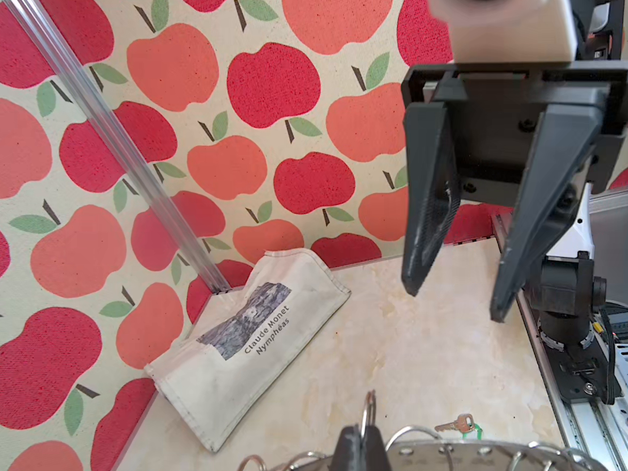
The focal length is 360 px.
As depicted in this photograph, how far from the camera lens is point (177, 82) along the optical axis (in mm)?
747

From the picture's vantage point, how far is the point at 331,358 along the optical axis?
0.645m

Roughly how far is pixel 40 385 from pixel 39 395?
14 millimetres

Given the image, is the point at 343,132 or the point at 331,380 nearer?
the point at 331,380

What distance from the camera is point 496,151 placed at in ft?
0.551

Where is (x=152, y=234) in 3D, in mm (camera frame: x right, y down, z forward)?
(-367, -2, 894)

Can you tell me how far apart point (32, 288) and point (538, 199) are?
767 millimetres

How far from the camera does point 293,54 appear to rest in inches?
26.13

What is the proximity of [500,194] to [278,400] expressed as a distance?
0.548 m

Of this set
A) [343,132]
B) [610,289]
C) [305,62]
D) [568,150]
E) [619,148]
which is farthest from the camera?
[343,132]

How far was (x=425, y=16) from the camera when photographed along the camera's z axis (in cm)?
58.0

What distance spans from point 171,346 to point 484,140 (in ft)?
2.812

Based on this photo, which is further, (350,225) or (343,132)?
(350,225)

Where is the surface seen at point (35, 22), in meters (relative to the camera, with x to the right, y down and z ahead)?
(-0.497, -0.360, 0.724)

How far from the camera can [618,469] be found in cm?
35.7

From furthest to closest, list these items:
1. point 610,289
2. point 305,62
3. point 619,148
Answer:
point 305,62 → point 610,289 → point 619,148

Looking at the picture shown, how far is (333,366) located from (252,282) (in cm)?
30.1

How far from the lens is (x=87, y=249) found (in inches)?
29.65

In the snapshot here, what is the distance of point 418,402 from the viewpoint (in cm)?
51.0

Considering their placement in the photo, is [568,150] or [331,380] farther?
[331,380]

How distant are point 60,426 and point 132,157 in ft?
1.628

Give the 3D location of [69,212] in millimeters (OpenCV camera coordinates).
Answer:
(-450, -39, 737)

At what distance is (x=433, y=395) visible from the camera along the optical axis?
0.507 m
